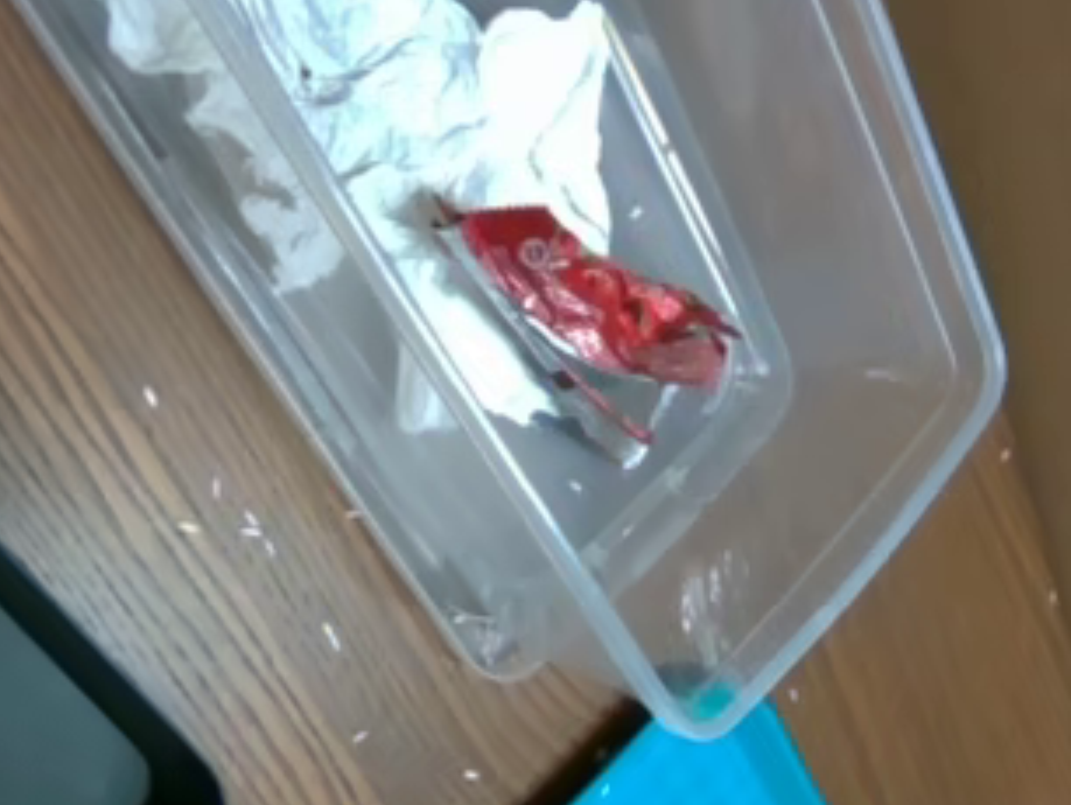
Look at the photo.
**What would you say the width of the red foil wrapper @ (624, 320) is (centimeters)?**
3.3 cm.

